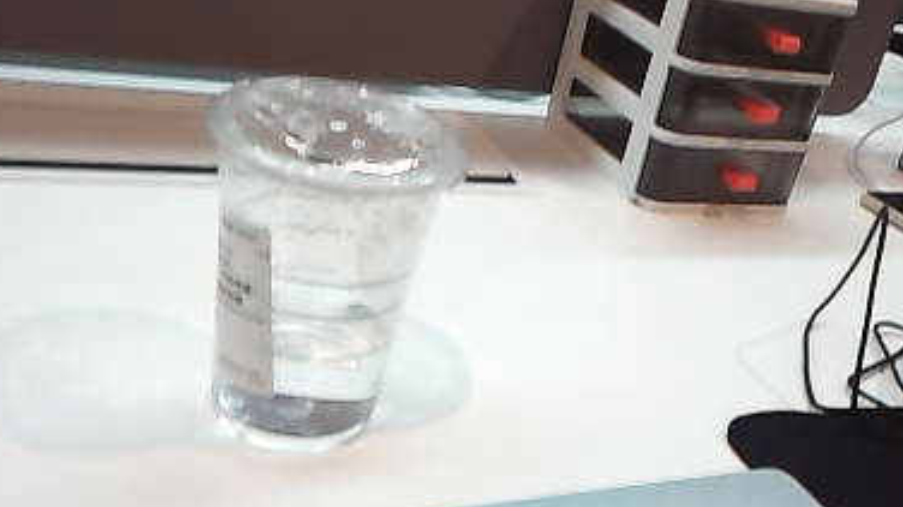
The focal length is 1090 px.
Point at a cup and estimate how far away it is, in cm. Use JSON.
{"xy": [339, 169], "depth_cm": 36.5}
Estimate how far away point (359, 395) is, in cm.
41.8
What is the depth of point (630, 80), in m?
0.75
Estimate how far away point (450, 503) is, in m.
0.41
